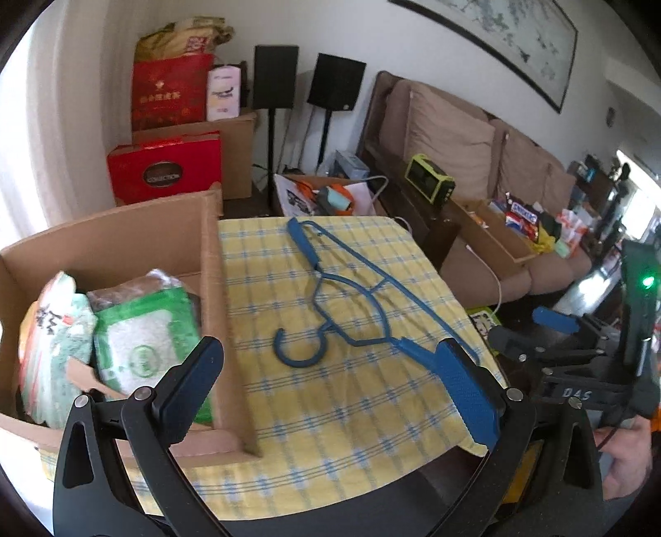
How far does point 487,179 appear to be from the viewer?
104.3 cm

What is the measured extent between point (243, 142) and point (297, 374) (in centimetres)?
65.3

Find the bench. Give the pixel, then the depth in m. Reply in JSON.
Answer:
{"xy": [331, 413], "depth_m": 0.211}

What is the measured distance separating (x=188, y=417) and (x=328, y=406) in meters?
0.177

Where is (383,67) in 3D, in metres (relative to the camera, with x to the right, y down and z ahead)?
(0.251, -0.891, 0.867)

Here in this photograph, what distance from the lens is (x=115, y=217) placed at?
20.1 centimetres

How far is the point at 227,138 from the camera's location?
0.611 meters

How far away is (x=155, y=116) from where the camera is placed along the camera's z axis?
48.4 cm

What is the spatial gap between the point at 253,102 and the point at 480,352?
867 mm

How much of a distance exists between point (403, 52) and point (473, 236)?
0.887m

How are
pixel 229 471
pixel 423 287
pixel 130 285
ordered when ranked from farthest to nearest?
pixel 423 287
pixel 130 285
pixel 229 471

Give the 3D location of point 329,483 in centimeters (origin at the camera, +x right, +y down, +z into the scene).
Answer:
(0.1, 18.5, 15.8)

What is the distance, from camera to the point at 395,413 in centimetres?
21.8

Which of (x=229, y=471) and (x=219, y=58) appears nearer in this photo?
(x=229, y=471)

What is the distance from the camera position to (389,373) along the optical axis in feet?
0.829

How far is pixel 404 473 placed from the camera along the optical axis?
0.169 m

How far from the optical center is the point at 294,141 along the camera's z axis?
41.06 inches

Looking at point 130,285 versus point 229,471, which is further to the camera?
point 130,285
